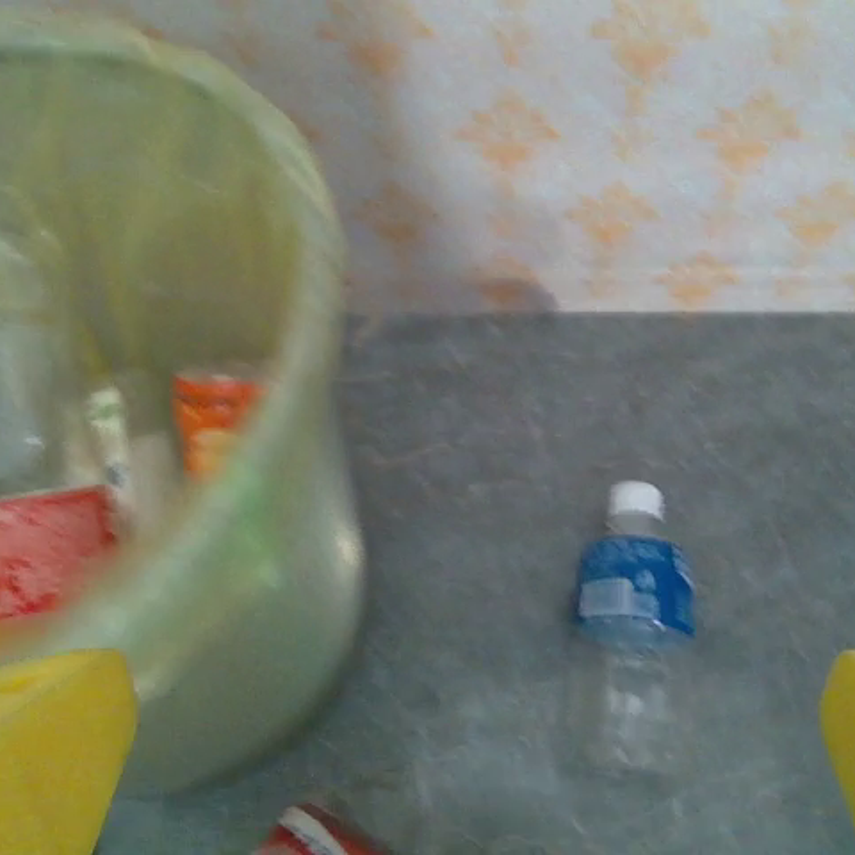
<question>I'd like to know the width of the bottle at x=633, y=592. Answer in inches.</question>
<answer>2.5</answer>
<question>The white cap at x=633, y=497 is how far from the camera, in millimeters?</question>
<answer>414</answer>
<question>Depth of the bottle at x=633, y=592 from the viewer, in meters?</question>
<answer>0.366</answer>
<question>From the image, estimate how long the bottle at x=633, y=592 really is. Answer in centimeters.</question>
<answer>16.0</answer>
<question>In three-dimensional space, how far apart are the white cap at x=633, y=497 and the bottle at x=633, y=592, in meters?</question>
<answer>0.066</answer>
